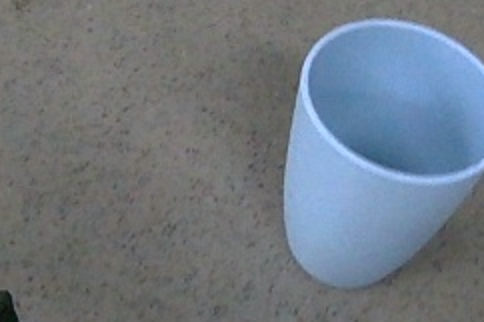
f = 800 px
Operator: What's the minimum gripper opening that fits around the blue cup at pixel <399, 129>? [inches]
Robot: Around 2.7 in.
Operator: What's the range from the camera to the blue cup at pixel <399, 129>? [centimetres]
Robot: Around 35.0 cm.
